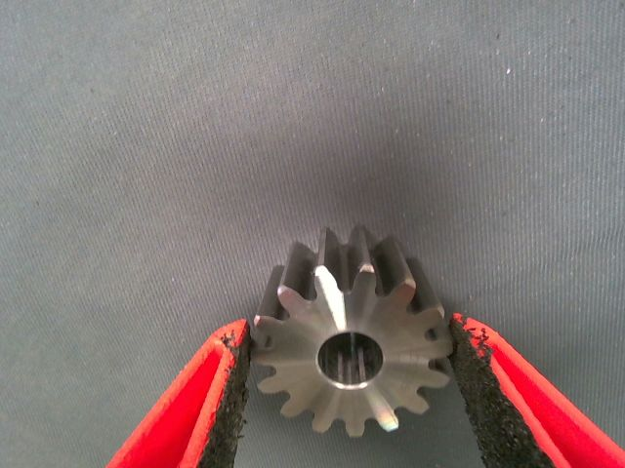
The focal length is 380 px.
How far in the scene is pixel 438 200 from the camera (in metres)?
0.102

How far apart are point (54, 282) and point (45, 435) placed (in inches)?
2.74

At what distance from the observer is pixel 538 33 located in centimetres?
8.7

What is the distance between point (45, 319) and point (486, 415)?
0.440 feet

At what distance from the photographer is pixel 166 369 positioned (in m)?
0.128

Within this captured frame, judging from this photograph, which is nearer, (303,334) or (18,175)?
(303,334)

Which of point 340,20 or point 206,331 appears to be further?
point 206,331

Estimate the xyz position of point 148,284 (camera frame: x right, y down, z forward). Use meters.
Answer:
(-0.053, 0.017, 0.116)

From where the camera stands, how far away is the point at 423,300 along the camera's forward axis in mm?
82

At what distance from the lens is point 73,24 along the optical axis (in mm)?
92

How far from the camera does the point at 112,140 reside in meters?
0.101

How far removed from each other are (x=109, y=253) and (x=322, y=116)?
0.076m

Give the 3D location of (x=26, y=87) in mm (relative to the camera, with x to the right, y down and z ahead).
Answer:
(-77, -37, 98)

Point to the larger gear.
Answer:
[352,336]

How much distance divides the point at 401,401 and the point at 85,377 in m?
0.112

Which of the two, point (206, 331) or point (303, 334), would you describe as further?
point (206, 331)

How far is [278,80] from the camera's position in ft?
0.307

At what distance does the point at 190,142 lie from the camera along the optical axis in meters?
0.100
